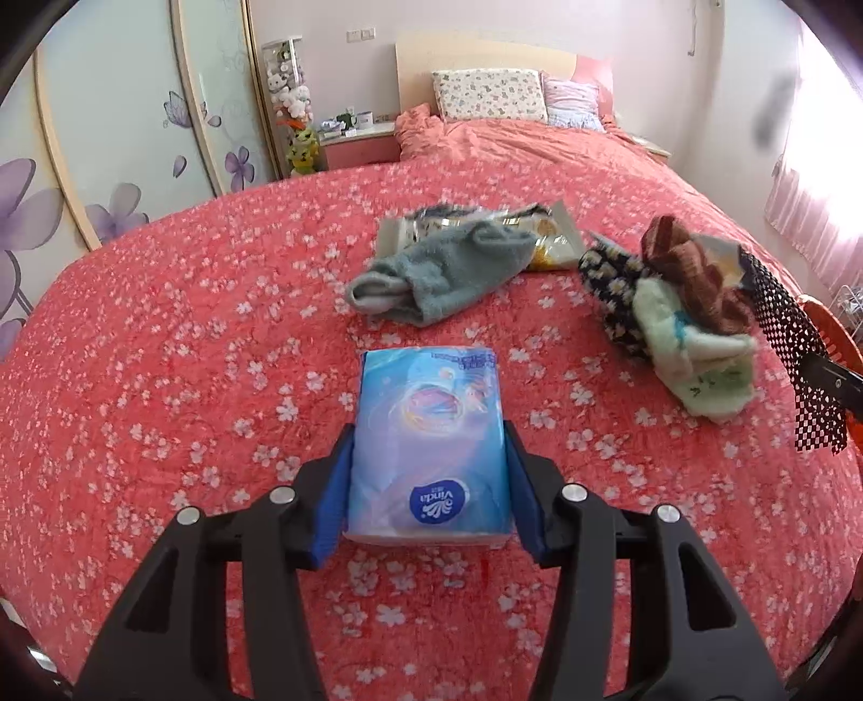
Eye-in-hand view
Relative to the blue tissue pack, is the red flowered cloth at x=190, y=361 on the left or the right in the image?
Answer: left
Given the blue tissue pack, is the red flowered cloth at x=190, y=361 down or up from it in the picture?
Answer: up
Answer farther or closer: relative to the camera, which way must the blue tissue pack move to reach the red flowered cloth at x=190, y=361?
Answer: farther
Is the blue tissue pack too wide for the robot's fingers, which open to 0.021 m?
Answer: yes
